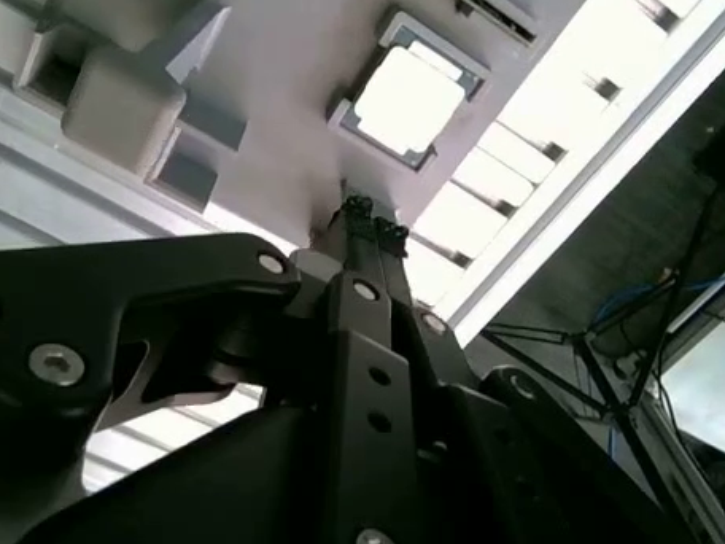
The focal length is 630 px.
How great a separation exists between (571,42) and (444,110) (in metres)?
0.073

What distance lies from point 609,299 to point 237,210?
1.255m

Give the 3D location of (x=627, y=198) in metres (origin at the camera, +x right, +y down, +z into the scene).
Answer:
(0.530, -0.148, 1.317)

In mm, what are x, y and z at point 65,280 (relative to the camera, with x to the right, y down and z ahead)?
(-40, 1, 83)

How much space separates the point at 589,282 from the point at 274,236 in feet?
3.884

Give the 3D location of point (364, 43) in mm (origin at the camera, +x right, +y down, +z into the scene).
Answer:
(1, -110, 309)

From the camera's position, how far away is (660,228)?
1356 mm

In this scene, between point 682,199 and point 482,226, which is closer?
point 482,226

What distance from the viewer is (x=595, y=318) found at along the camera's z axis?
146.9 cm

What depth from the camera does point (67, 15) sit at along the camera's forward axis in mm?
294

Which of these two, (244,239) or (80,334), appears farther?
(244,239)

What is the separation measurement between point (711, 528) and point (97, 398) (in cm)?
127.0

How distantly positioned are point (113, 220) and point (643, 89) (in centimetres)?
29.5

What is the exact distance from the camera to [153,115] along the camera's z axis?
182 millimetres

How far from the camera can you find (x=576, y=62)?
1.074 ft

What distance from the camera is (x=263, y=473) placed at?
0.075 metres

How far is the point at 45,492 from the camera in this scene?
0.214ft

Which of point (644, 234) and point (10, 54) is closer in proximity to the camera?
point (10, 54)

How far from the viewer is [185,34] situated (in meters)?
0.232

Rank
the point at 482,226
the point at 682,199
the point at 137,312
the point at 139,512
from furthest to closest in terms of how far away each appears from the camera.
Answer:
the point at 682,199 → the point at 482,226 → the point at 137,312 → the point at 139,512

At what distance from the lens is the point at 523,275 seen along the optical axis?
0.390 metres

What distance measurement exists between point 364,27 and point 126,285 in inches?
9.80

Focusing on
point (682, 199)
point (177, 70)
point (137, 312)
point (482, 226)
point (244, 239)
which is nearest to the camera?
point (137, 312)
